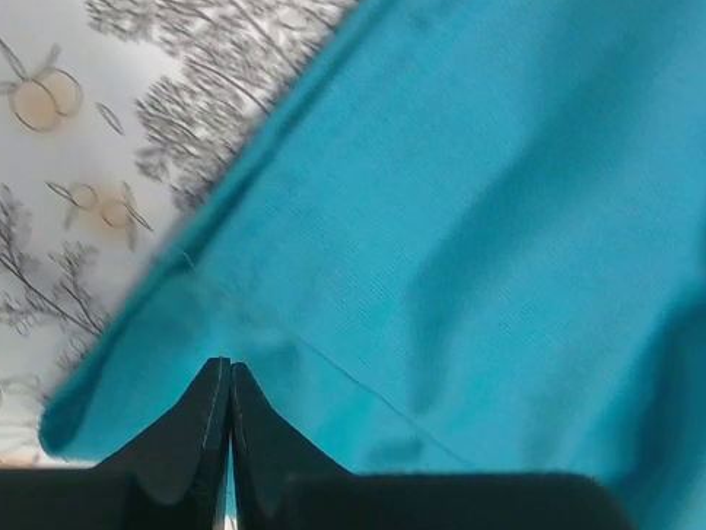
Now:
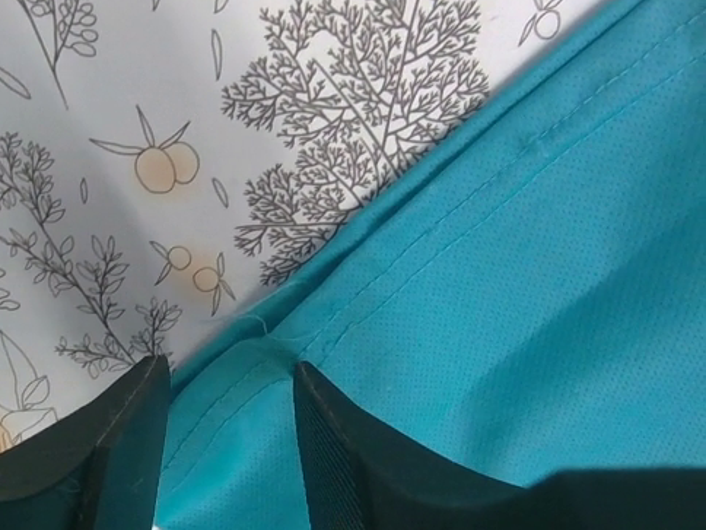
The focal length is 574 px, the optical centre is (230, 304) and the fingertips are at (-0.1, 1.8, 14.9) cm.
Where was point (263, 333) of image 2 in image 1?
[189, 266]
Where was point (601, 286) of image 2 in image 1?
[519, 158]
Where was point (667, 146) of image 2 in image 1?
[564, 0]
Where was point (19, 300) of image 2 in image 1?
out of view
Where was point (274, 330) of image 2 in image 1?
[199, 261]
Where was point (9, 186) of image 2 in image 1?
out of view
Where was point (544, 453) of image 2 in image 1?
[486, 333]
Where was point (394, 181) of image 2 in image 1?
[295, 80]
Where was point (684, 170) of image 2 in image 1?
[583, 22]
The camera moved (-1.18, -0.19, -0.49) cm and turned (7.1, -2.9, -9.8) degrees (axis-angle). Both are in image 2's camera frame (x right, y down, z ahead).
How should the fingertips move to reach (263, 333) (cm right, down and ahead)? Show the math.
Same point in image 1: (189, 266)
Lens distortion: small
Corrected for the turn = (189, 266) rotated by (-7.1, 2.9, 9.8) degrees = (219, 333)
Parallax in x = 219 − 263 = -44 px
Pixels from centre = 219 − 230 = -11 px
Depth = (focal length × move right − pixels from centre × move ahead) ÷ parallax = (574 × (-1.18) − (-11) × (-0.49)) ÷ (-44) = (-677.32 − 5.39) ÷ (-44) = -682.71 ÷ (-44) = 15.5 cm
Right of the camera = (x − centre x) × depth ÷ focal length = (263 − 230) × 15.5 ÷ 574 = 0.9 cm
Down from the camera = (y − centre y) × depth ÷ focal length = (333 − 304) × 15.5 ÷ 574 = 0.8 cm
From the fingertips = (right, down, depth) − fingertips = (0.9, 0.8, 15.5) − (-0.1, 1.8, 14.9) = (1.0, -1.0, 0.6) cm
Between the fingers? maybe
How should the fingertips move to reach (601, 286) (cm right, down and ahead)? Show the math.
Same point in image 1: (519, 158)
Lens distortion: small
Corrected for the turn = (519, 158) rotated by (-7.1, 2.9, 9.8) degrees = (566, 282)
Parallax in x = 566 − 601 = -35 px
Pixels from centre = 566 − 230 = 336 px
Depth = (focal length × move right − pixels from centre × move ahead) ÷ parallax = (574 × (-1.18) − 336 × (-0.49)) ÷ (-35) = (-677.32 − (-164.64)) ÷ (-35) = -512.68 ÷ (-35) = 14.6 cm
Right of the camera ≈ 9.6 cm
Down from the camera ≈ -0.5 cm
From the fingertips = (right, down, depth) − fingertips = (9.6, -0.5, 14.6) − (-0.1, 1.8, 14.9) = (9.7, -2.3, -0.3) cm
Between the fingers? no
